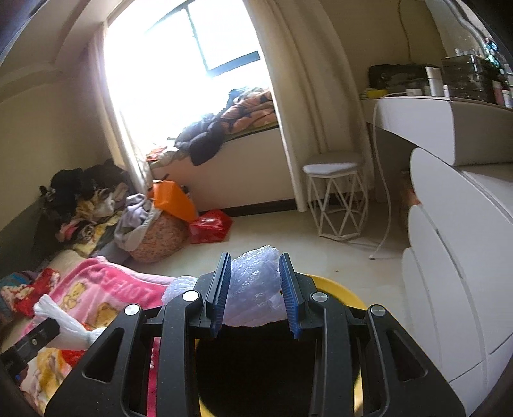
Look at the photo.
<question>Express, in the camera's frame, the shift needed to bring the orange bag near (170, 199) to the location of the yellow bin near (348, 297): left/right, up/down, forward/back.</question>
<answer>31.5 in to the right; 8.2 in down; 48.4 in back.</answer>
<question>The red bag near (212, 226) is the target. Which way does the yellow bin near (348, 297) have to move in the image to reach it, right or left?</question>
<answer>Left.</answer>
<question>Is the red bag near (212, 226) over 7.6 in across? Yes or no?</question>
<answer>Yes.</answer>
<question>To reach where the red bag near (212, 226) sits, must the yellow bin near (348, 297) move closer to the camera or farther from the camera?</question>
<answer>Farther.</answer>
